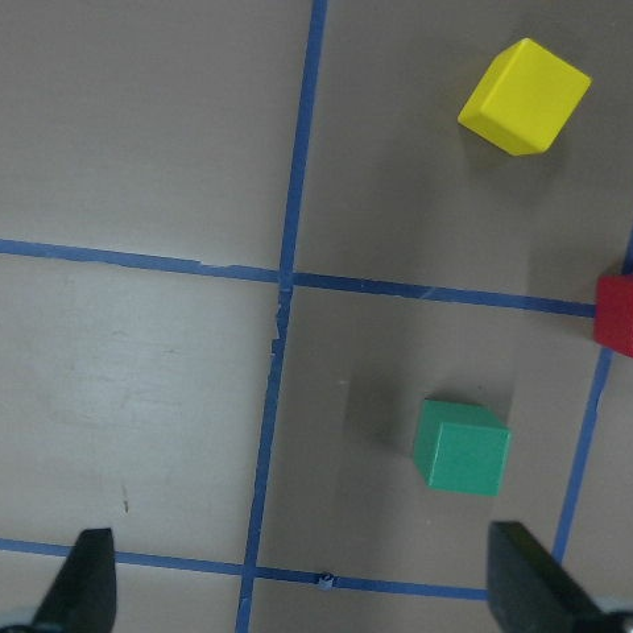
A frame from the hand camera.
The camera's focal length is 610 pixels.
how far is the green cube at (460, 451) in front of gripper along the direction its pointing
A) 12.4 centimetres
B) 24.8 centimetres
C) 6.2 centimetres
B
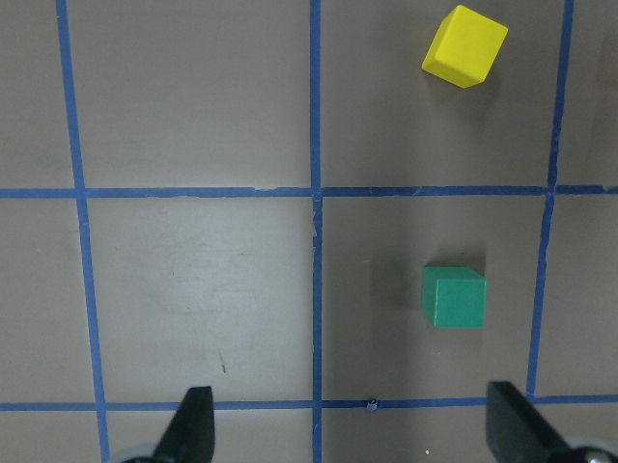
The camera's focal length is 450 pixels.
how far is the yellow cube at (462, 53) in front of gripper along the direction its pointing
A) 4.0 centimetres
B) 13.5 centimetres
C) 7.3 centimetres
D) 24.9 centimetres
D
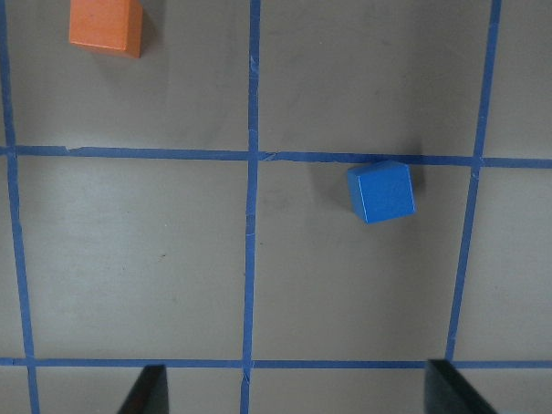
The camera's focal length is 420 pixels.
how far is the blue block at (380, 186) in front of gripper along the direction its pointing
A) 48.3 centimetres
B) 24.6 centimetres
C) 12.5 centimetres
B
